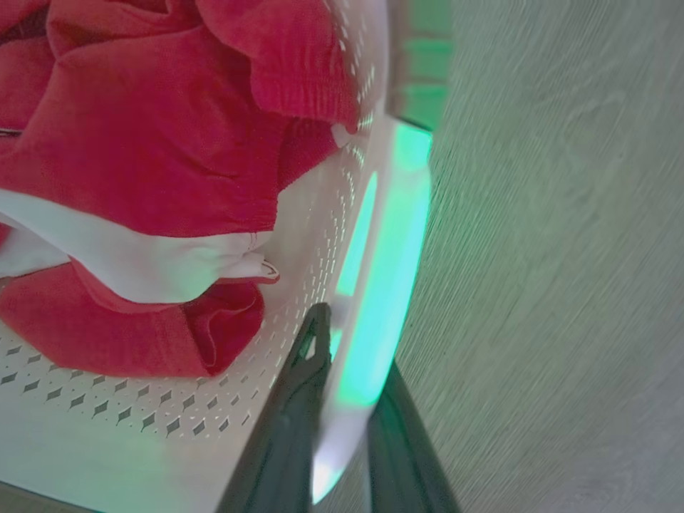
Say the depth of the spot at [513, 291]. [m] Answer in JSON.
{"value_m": 0.249}

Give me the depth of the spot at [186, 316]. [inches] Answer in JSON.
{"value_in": 7.0}

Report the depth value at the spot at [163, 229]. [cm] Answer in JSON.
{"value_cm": 14.0}

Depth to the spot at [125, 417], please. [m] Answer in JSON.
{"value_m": 0.169}

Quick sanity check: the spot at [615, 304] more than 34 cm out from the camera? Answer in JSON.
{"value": false}

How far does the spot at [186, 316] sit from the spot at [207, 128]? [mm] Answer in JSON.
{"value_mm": 94}

